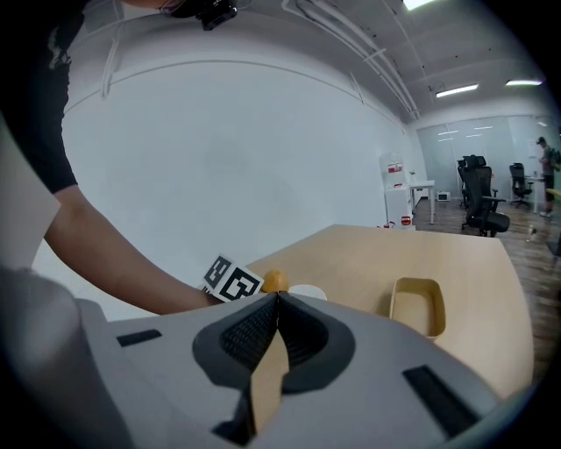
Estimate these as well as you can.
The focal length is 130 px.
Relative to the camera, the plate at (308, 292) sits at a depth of 0.370 m.
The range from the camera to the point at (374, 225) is 1.308 m.
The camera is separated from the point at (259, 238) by 0.703 m.
